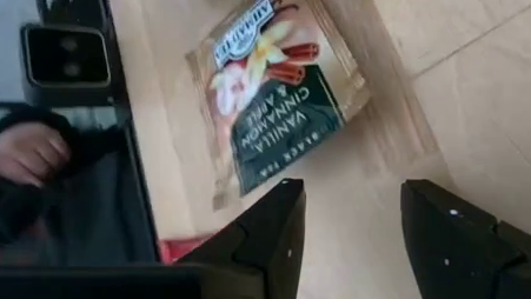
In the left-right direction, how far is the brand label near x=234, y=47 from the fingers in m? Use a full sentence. Seen from the wrist camera, the brand label near x=234, y=47 is offset from the fingertips by 0.044 meters to the left.
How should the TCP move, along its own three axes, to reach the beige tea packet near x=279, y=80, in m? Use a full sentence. Using the gripper's own axes, the move from the fingertips to the beige tea packet near x=279, y=80 is 0.023 meters to the left, 0.021 meters up and 0.038 meters forward.
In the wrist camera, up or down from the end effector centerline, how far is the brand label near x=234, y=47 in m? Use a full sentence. Measured in the wrist cam image, the brand label near x=234, y=47's vertical distance from the end effector's aim line is 0.029 meters up.
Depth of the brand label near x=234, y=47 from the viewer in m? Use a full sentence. From the viewpoint of this photo, the brand label near x=234, y=47 is 0.157 meters away.
